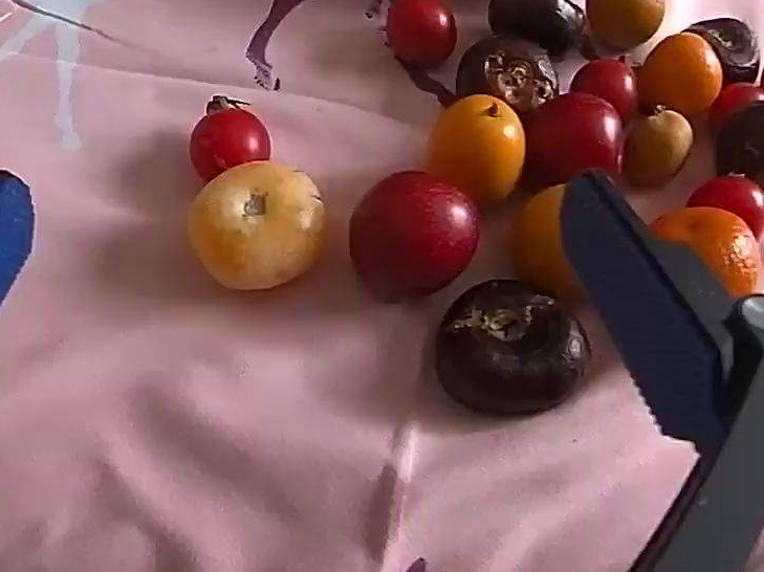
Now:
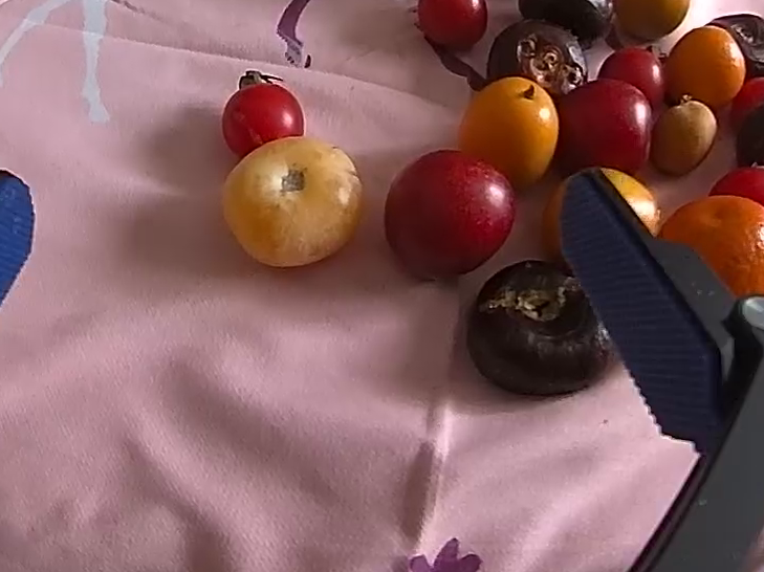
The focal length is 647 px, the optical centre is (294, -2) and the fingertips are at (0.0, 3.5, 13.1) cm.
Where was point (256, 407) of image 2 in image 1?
[222, 429]
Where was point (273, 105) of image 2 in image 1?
[238, 129]
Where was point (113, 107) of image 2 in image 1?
[85, 134]
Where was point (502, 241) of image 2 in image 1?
[467, 261]
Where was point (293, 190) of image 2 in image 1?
[255, 215]
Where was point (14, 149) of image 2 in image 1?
[0, 162]
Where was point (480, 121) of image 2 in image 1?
[445, 139]
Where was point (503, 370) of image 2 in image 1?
[469, 390]
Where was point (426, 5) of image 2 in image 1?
[394, 23]
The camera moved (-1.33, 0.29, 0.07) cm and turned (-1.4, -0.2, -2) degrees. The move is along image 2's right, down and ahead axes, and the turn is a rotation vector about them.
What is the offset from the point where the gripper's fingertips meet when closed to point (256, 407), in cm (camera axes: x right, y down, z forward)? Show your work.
Same point in image 1: (222, 429)
Lens distortion: too large to triangulate
Depth by eye ≈ 15.5 cm
Right of the camera ≈ -1.1 cm
Down from the camera ≈ 11.5 cm
From the fingertips = (right, down, depth) - fingertips = (-1.1, 11.5, 15.5) - (0.0, 3.5, 13.1) = (-1.1, 8.0, 2.4) cm
If I closed now, would that point be between the fingertips? no
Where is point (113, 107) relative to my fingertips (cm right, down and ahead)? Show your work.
Same point in image 1: (85, 134)
Lens distortion: too large to triangulate
Depth by eye ≈ 24.7 cm
Right of the camera ≈ -7.2 cm
Down from the camera ≈ 4.3 cm
From the fingertips = (right, down, depth) - fingertips = (-7.2, 4.3, 24.7) - (0.0, 3.5, 13.1) = (-7.2, 0.8, 11.6) cm
If I closed now, would that point be between the fingertips? no
